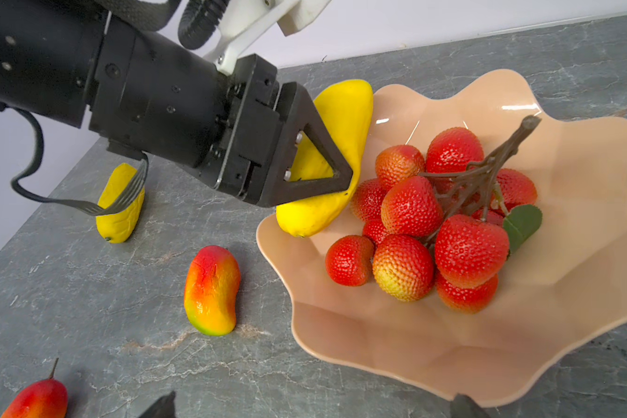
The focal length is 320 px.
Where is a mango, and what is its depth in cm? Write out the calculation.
Location: (212, 278)
Edge pixels: (207, 334), (216, 246)
Size in the image = sqrt((216 - 207)**2 + (334 - 246)**2) = 88 px
True size ~ 7.8 cm
Depth = focal length * true size / size in the image = 320 * 7.8 / 88 = 28.4 cm
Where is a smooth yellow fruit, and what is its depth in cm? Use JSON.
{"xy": [343, 103], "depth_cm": 23.4}
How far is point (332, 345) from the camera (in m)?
0.191
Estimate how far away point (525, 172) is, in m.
0.245
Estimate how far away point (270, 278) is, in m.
0.314
